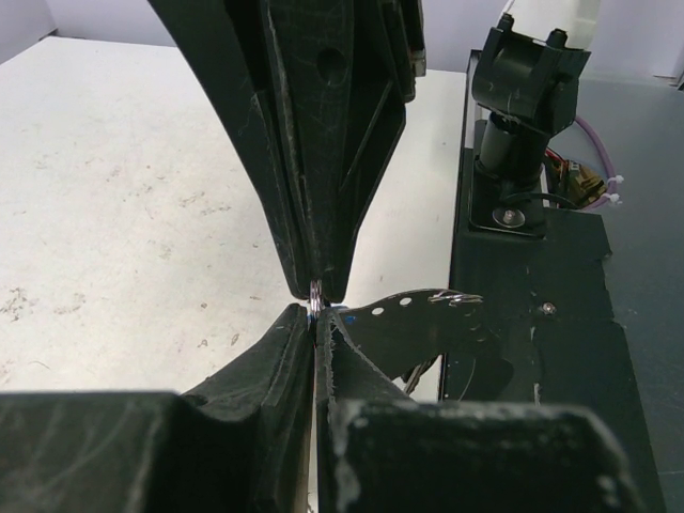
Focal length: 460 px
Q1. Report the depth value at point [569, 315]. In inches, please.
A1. 14.7 in

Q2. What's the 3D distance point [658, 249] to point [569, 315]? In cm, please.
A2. 13.2 cm

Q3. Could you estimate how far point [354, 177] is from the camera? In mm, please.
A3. 146 mm

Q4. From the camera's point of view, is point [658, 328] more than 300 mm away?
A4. yes

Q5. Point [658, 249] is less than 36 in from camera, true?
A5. yes

